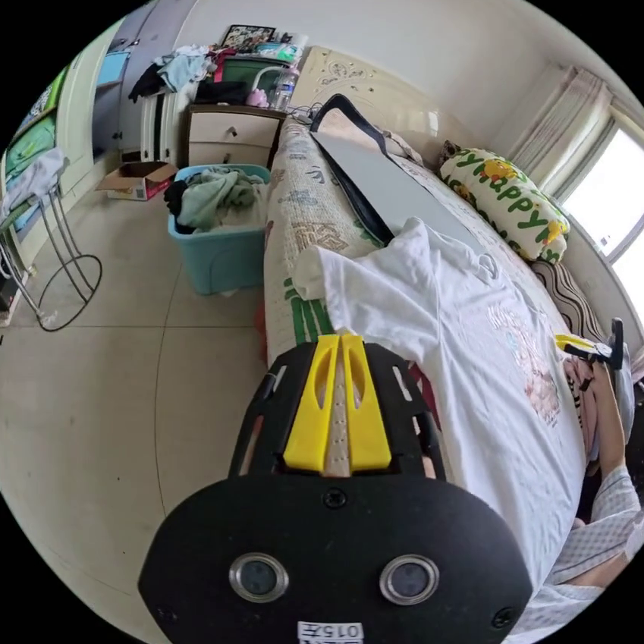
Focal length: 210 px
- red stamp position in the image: no red stamp in this image
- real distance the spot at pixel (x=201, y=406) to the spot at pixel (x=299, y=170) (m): 0.692
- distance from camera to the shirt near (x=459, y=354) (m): 0.218
